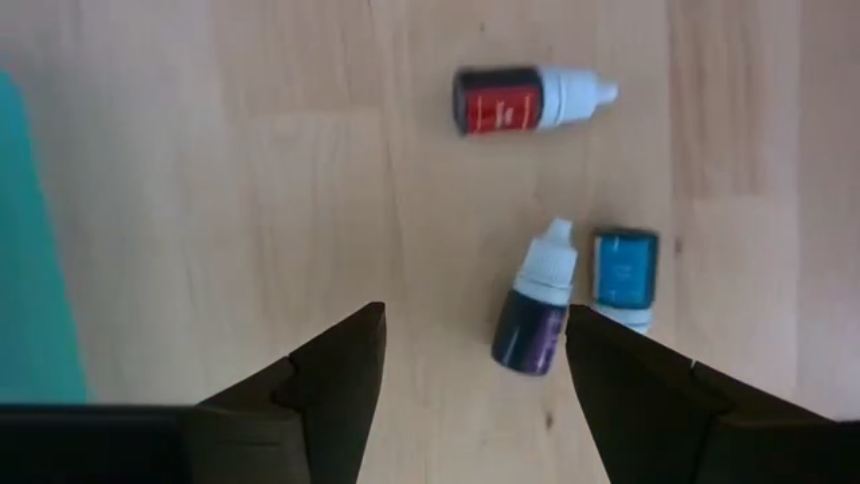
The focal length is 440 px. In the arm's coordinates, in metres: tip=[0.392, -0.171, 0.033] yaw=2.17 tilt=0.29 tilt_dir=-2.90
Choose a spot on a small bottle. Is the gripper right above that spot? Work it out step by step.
Small bottle: at (532, 316)
Where the gripper would land: (451, 293)
Error right in the image ≈ 0.023 m
Error up in the image ≈ -0.005 m
Image right, in the arm's axes = (cos(yaw), sin(yaw)) = (cos(2.17), sin(2.17)) = (-0.564, 0.826)
Image up, in the arm's axes = (-sin(yaw), cos(yaw)) = (-0.826, -0.564)
Move = error right * image right + error up * image up = 0.023 * (-0.564, 0.826) + (-0.005) * (-0.826, -0.564) = (-0.009, 0.022) m
Target = tip + move = (0.392, -0.171) + (-0.009, 0.022) = (0.383, -0.149) m
Length of the move = sqrt((-0.009)^2 + 0.022^2) = 0.024 m
Lined up (within 0.02 m)? 0.024 >= 0.02, so no
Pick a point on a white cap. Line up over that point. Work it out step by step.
White cap: at (544, 277)
Where the gripper would land: (451, 293)
Error right in the image ≈ 0.028 m
Error up in the image ≈ 0.007 m
Image right, in the arm's axes = (cos(yaw), sin(yaw)) = (cos(2.17), sin(2.17)) = (-0.564, 0.826)
Image up, in the arm's axes = (-sin(yaw), cos(yaw)) = (-0.826, -0.564)
Move = error right * image right + error up * image up = 0.028 * (-0.564, 0.826) + 0.007 * (-0.826, -0.564) = (-0.022, 0.019) m
Target = tip + move = (0.392, -0.171) + (-0.022, 0.019) = (0.370, -0.152) m
Length of the move = sqrt((-0.022)^2 + 0.019^2) = 0.029 m
Lined up before the move (within 0.02 m)? 0.029 >= 0.02, so no
